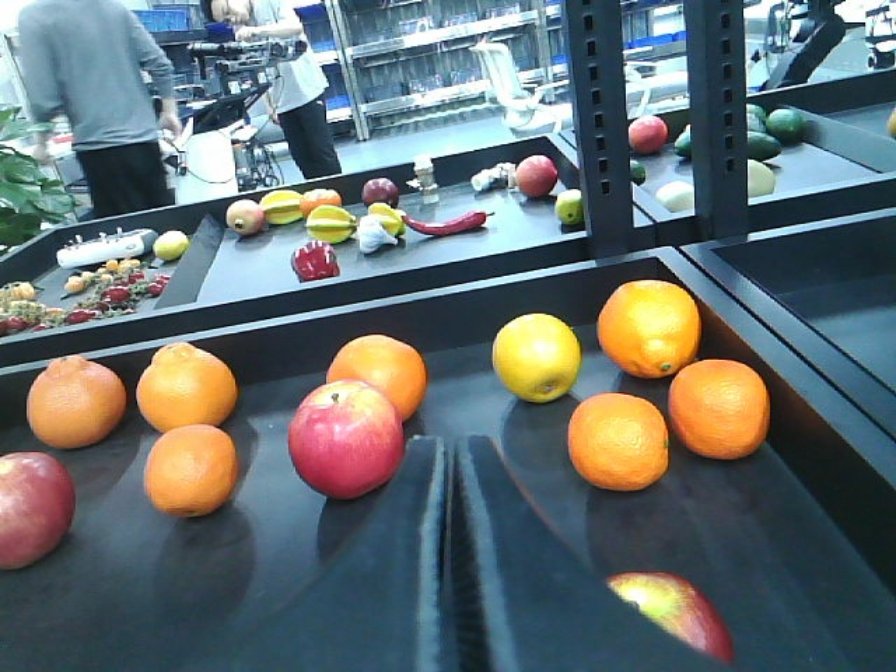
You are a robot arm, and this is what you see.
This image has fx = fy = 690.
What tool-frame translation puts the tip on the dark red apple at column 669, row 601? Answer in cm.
11.0 cm right, then 17.8 cm down, then 16.1 cm forward.
